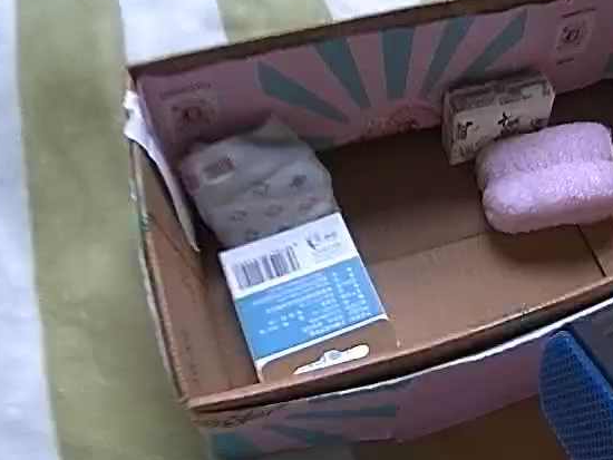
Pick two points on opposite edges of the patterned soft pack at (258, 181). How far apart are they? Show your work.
Real span ≈ 6.9 cm
Edge pixels: (193, 203), (320, 162)
Apparent span = √((320 − 193)² + (203 − 162)²) = 133 px
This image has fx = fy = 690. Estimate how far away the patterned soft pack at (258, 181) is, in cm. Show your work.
Distance from the camera = focal length × real span ÷ apparent span = 690 × 6.9 ÷ 133 = 35.8 cm
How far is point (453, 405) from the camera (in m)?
0.28
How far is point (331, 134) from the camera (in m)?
0.39
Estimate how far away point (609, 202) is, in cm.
34.5
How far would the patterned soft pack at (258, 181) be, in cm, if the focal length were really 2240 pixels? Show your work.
Distance from the camera = focal length × real span ÷ apparent span = 2240 × 6.9 ÷ 133 = 116.2 cm
